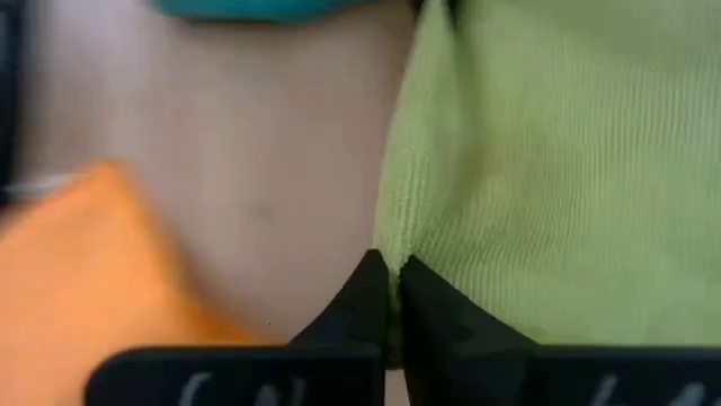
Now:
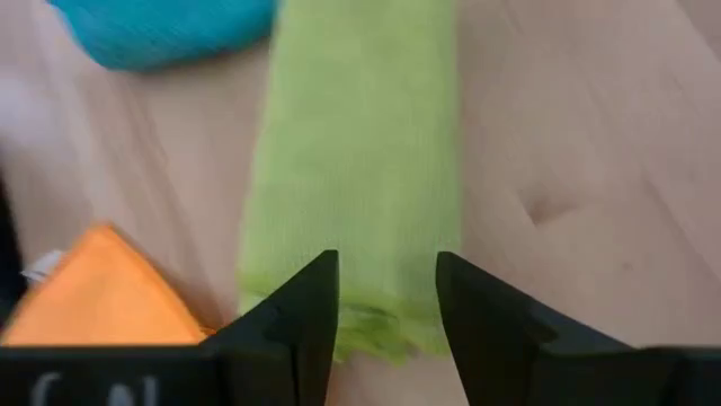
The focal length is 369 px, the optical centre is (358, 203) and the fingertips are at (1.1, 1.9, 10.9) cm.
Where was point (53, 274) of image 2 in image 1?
[44, 198]
